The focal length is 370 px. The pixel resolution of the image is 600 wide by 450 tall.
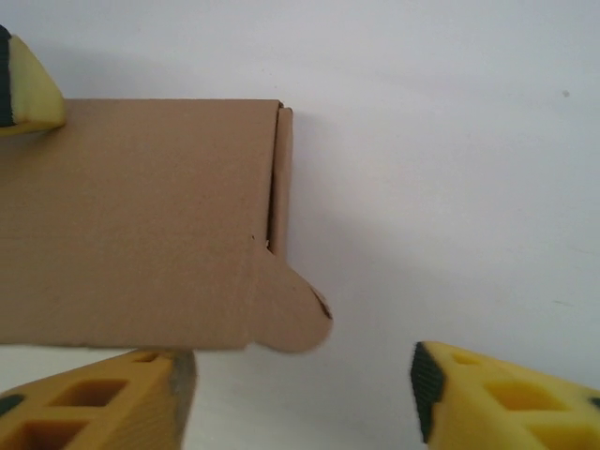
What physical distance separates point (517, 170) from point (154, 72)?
0.248 meters

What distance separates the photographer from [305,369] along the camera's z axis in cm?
16.9

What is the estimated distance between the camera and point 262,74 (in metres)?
0.254

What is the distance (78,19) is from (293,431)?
1.081ft

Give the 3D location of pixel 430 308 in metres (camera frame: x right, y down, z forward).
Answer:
(0.064, 0.042, 0.181)

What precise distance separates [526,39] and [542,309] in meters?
0.204

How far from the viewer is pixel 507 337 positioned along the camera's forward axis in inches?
6.84

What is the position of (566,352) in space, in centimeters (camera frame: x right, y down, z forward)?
(12.5, 6.0, 17.1)

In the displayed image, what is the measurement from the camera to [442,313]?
7.06 inches

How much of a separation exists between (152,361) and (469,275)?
0.161 m

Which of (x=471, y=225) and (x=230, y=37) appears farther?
(x=230, y=37)

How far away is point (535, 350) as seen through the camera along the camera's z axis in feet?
0.562

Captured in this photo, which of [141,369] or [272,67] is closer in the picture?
[141,369]

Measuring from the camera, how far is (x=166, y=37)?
0.896 feet

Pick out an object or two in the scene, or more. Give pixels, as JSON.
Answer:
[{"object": "box", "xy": [140, 216]}]

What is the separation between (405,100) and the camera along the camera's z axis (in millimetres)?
242

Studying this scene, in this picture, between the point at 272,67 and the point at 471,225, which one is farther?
the point at 272,67

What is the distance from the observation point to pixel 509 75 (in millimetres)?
251
